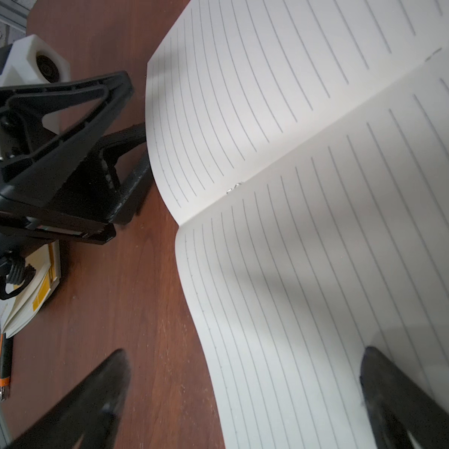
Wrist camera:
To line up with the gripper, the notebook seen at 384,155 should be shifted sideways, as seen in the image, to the left.
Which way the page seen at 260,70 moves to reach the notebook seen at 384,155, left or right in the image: right.
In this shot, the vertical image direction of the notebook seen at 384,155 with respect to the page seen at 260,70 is down.
